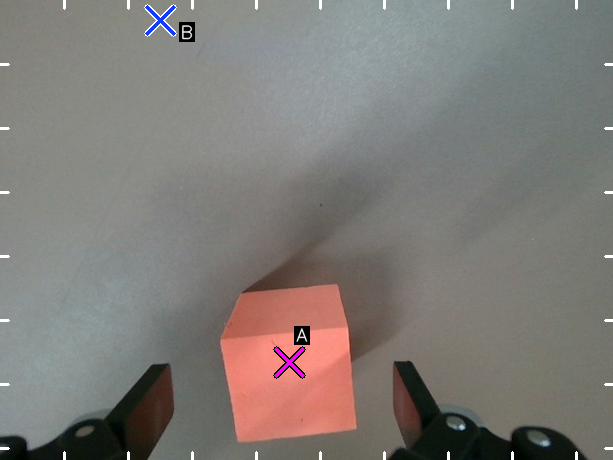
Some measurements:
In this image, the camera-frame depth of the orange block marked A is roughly 165 mm.
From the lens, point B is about 193 mm away.
